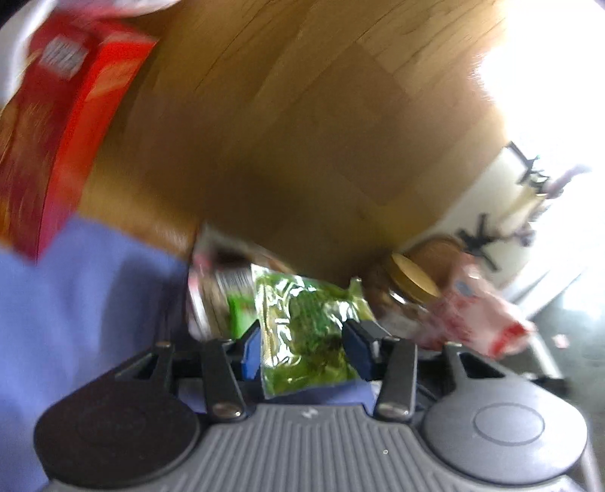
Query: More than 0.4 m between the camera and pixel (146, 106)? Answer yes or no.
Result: No
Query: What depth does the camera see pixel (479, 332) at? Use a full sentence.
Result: The depth of pixel (479, 332) is 0.421 m.
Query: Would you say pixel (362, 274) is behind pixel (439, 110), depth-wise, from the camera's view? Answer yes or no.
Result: Yes
